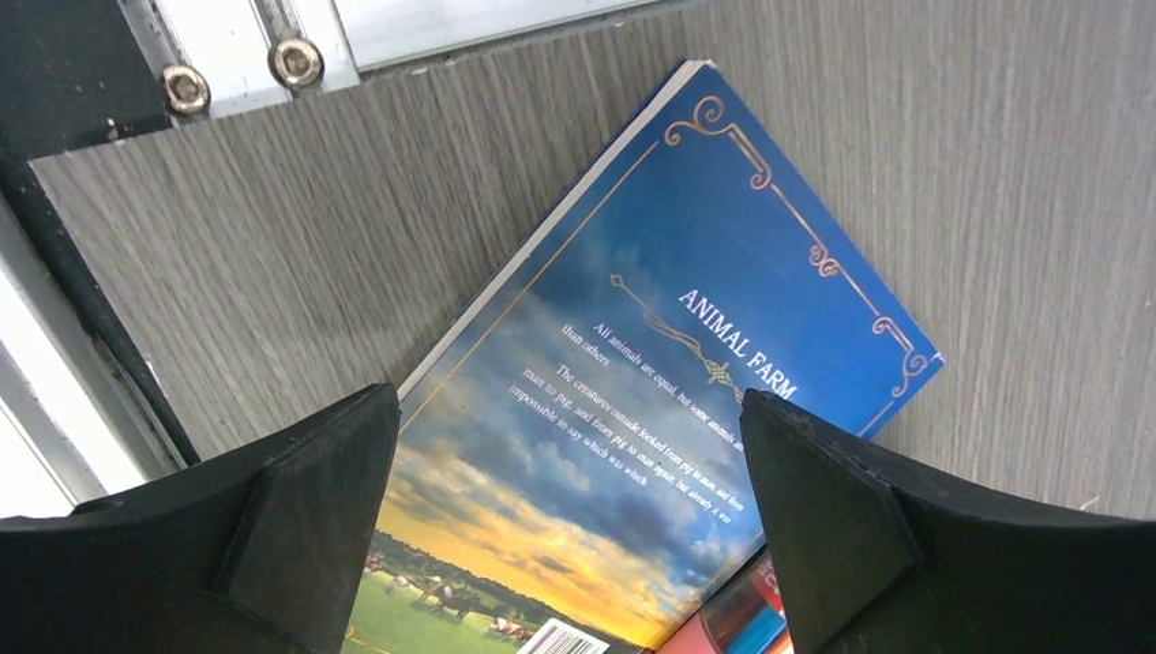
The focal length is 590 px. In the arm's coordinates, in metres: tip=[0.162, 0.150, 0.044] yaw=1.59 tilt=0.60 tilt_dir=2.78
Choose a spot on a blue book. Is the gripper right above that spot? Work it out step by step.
Blue book: at (656, 369)
Spot straight below the gripper: (542, 359)
Offset right in the image ≈ 0.035 m
Offset up in the image ≈ -0.006 m
Image right, in the arm's axes = (cos(yaw), sin(yaw)) = (cos(1.59), sin(1.59)) = (-0.019, 1.000)
Image up, in the arm's axes = (-sin(yaw), cos(yaw)) = (-1.000, -0.019)
Move = offset right × image right + offset up × image up = 0.035 × (-0.019, 1.000) + (-0.006) × (-1.000, -0.019) = (0.005, 0.035) m
New position = tip + move = (0.162, 0.150) + (0.005, 0.035) = (0.167, 0.185) m
Distance to move = √(0.005² + 0.035²) = 0.035 m
Lined up (within 0.02 m)? 0.035 ≥ 0.02, so no
